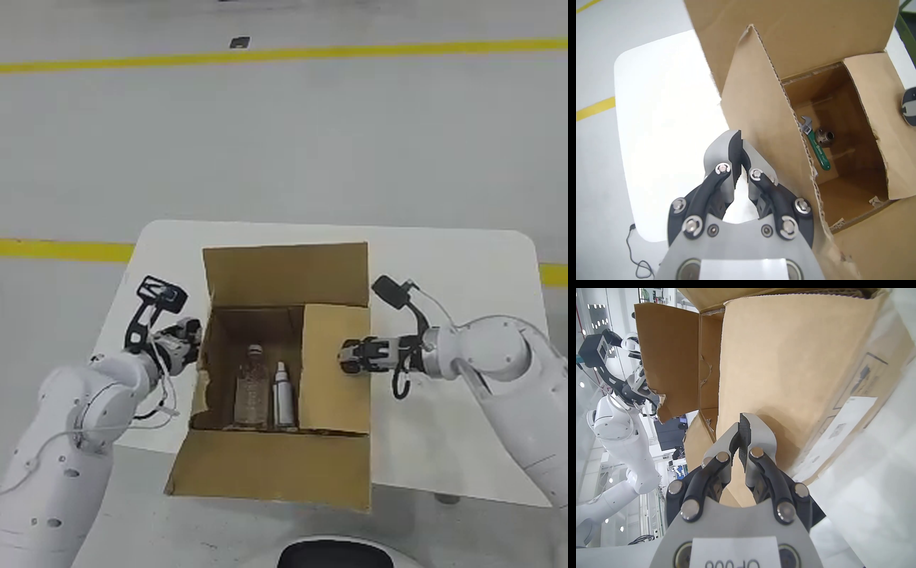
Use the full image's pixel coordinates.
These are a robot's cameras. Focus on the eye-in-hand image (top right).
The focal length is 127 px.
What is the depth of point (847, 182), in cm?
28.1
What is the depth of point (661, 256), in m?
0.888
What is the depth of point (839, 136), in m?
0.335
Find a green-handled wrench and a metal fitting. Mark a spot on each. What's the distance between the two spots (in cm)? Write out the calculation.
Green-handled wrench: at (816, 148), depth: about 32.6 cm
Metal fitting: at (824, 136), depth: about 31.1 cm
Gap in the image plane: about 3.3 cm
Depth gap = 32.6 - 31.1 = 1.5 cm
Distance = sqrt(gap in the image plane^2 + depth gap^2) = sqrt(3.3^2 + 1.5^2) = 3.6 cm
